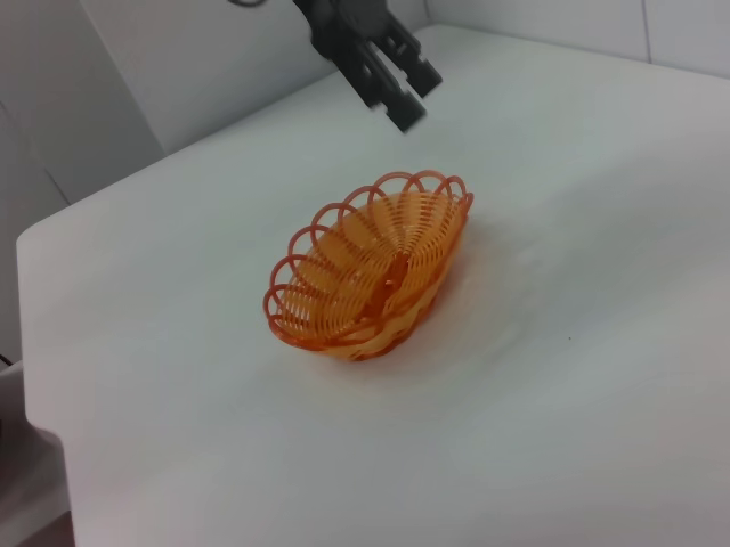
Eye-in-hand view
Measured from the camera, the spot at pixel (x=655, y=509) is eleven inches away.
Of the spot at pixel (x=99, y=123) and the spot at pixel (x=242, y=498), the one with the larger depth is the spot at pixel (x=99, y=123).
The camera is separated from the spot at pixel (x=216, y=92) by thirty-five inches.
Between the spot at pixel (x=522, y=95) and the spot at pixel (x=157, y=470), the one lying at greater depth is the spot at pixel (x=522, y=95).
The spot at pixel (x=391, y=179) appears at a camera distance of twenty-four inches.
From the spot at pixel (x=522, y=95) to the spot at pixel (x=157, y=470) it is nineteen inches.
